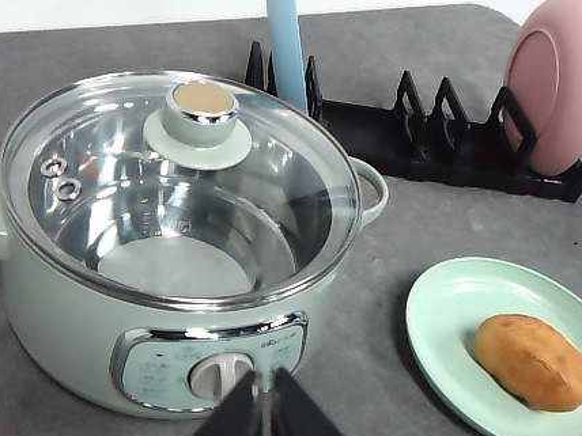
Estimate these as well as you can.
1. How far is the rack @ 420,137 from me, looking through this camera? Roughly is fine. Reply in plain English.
It's 27in away.
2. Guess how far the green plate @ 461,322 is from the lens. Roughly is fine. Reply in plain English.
It's about 22in away.
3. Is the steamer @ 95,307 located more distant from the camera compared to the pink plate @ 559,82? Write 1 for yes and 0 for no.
0
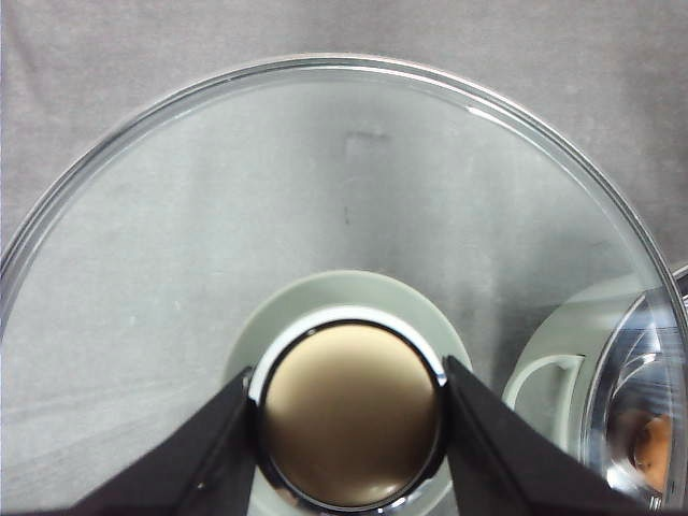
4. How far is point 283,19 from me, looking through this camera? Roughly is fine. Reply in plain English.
It's 18in away.
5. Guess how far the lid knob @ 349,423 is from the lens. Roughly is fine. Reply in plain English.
It's about 4in away.
